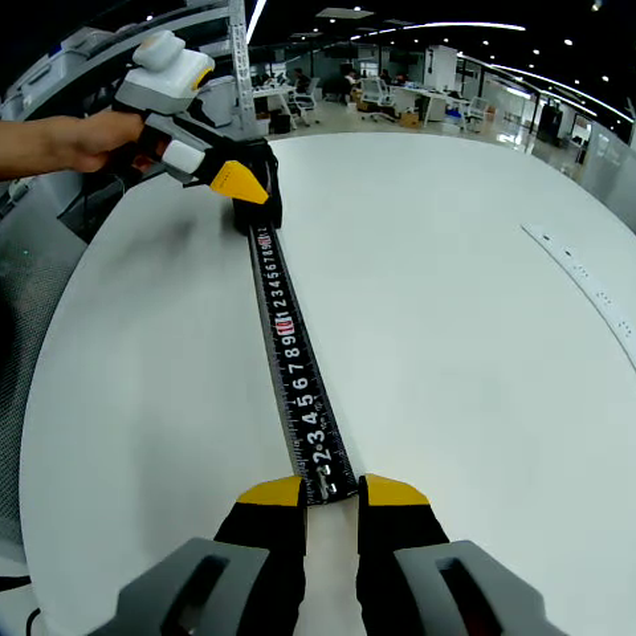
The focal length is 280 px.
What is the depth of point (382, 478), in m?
0.097
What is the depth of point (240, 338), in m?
0.176
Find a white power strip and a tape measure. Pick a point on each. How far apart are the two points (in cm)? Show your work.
White power strip: pixel (559, 257), depth: about 23.4 cm
Tape measure: pixel (314, 443), depth: about 11.9 cm
Offset in the image plane: about 30.0 cm
Depth offset = 23.4 - 11.9 = 11.5 cm
Total distance = sqrt(offset in the image plane^2 + depth offset^2) = sqrt(30.0^2 + 11.5^2) = 32.1 cm
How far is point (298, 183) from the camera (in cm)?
31.4
